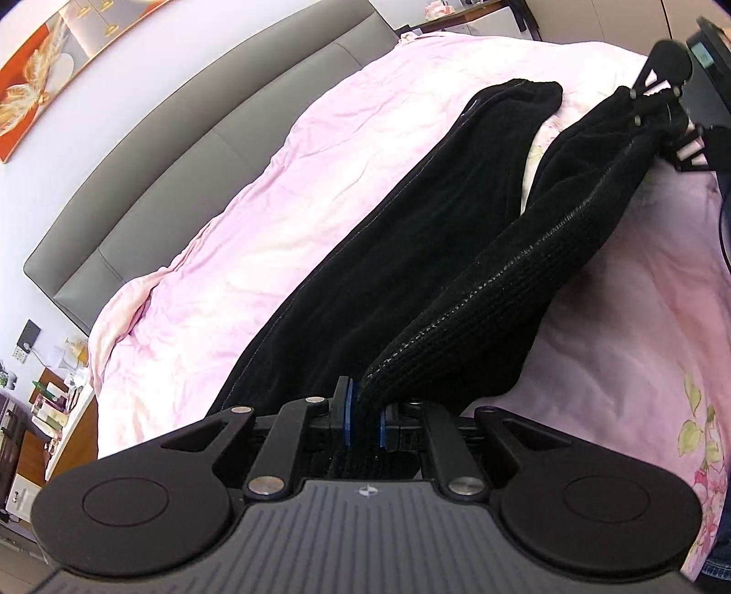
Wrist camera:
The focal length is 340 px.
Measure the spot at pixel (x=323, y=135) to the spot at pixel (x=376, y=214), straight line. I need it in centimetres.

Around 54.2 cm, point to point.

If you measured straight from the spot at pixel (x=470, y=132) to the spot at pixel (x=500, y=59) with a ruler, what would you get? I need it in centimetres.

roughly 43.2 cm

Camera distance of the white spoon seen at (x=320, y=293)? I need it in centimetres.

I can't answer that: there isn't a white spoon in the photo.

